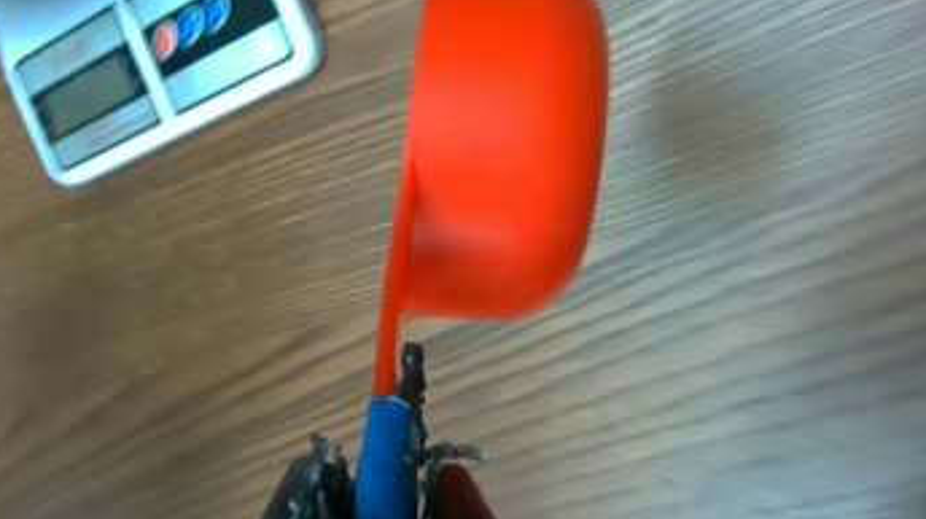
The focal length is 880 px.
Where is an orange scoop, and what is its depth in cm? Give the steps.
Position in the image: (507, 100)
Opposite edges: (405, 170), (592, 196)
Span in the image = √((592 − 405)² + (196 − 170)²) = 189 px
Physical span ≈ 2.7 cm
Depth = focal length × physical span / span in the image = 880 × 2.7 / 189 = 12.6 cm
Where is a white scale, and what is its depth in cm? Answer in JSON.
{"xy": [160, 33], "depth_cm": 37.1}
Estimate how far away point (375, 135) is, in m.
0.355
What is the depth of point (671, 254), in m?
0.310
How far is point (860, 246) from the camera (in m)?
0.285
